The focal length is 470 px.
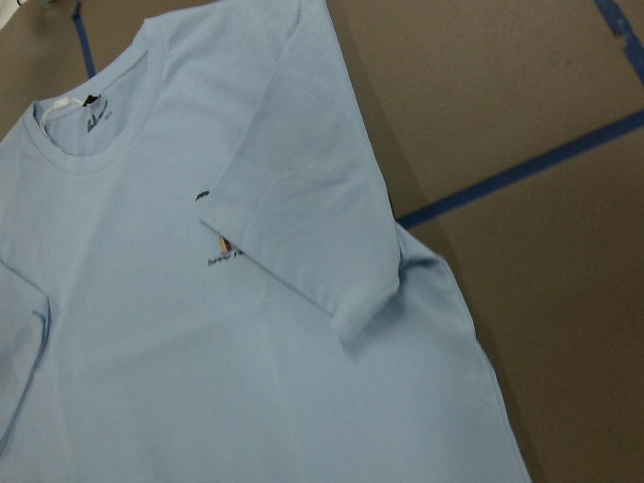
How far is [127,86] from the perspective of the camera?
0.441 m

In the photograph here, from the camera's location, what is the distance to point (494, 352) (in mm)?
292

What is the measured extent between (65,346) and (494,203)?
0.399 metres

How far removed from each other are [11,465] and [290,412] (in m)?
0.316

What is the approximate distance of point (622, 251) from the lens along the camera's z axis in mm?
270

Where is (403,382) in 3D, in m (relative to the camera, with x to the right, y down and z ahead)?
(0.054, 0.096, 0.313)

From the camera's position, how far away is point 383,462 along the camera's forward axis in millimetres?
312

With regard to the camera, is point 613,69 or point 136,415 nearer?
point 613,69

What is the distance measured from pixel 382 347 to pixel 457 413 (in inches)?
2.44

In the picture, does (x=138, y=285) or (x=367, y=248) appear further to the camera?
(x=138, y=285)

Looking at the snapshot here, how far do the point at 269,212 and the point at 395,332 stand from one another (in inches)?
5.24

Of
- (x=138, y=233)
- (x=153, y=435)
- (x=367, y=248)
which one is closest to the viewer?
(x=367, y=248)

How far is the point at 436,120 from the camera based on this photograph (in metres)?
0.321

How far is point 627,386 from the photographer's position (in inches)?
10.35

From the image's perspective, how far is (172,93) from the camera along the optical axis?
41.8cm

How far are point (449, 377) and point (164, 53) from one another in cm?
36.7

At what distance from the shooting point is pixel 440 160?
0.317m

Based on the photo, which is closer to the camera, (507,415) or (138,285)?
(507,415)

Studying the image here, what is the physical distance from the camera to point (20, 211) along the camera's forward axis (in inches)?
19.08

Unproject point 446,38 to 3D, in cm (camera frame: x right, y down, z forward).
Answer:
(8.6, -14.0, 32.4)

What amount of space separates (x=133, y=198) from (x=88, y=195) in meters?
0.058

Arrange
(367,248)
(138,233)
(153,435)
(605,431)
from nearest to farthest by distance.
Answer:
1. (605,431)
2. (367,248)
3. (153,435)
4. (138,233)

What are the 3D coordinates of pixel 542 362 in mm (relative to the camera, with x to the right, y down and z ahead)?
(133, 74, 281)
